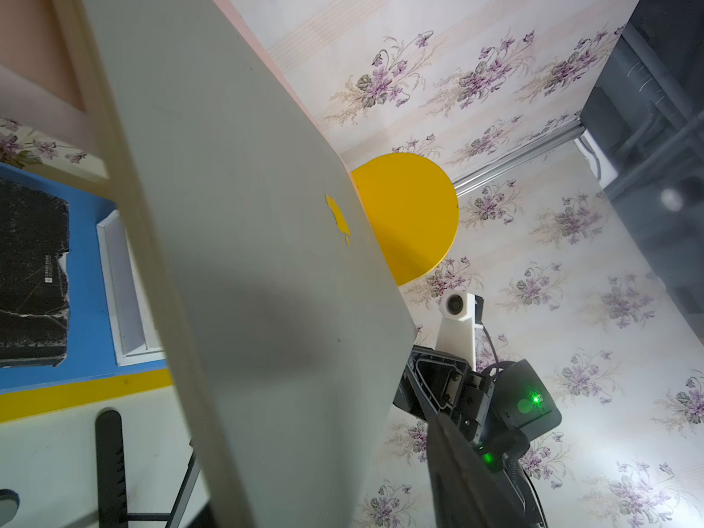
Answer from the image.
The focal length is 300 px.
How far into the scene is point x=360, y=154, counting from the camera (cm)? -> 58.2 cm
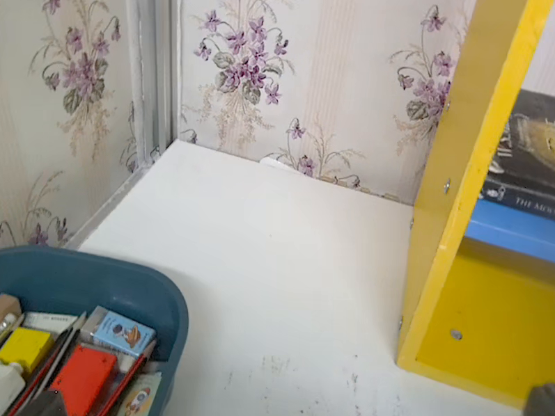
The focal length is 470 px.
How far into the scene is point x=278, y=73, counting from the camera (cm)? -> 53.9 cm
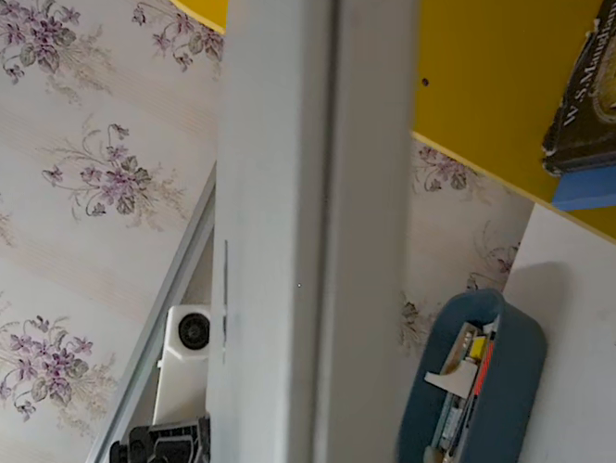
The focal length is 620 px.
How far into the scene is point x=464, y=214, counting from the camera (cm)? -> 87.5 cm
